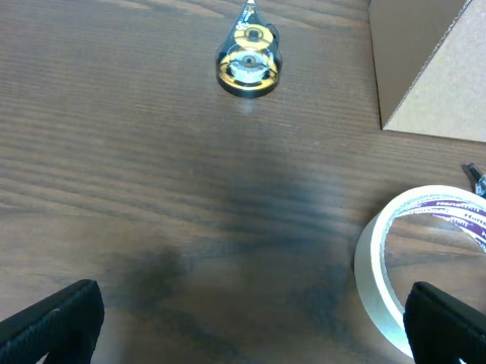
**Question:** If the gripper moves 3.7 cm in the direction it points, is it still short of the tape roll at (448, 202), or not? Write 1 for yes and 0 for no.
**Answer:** 1

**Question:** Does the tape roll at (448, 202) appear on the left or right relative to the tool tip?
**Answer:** right

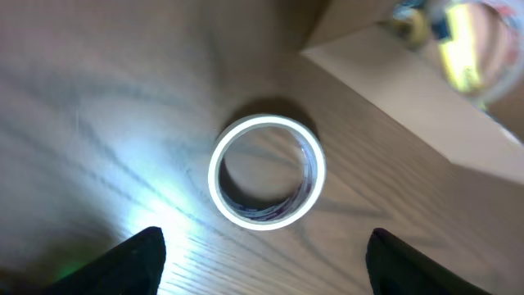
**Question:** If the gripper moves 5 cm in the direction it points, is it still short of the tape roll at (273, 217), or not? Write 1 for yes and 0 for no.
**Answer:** 1

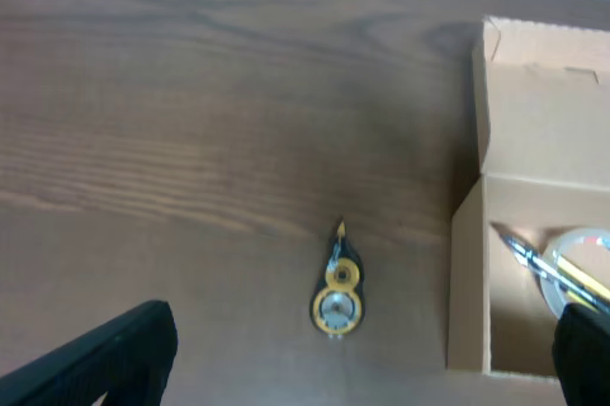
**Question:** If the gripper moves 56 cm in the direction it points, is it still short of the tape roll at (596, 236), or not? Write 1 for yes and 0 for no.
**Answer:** 0

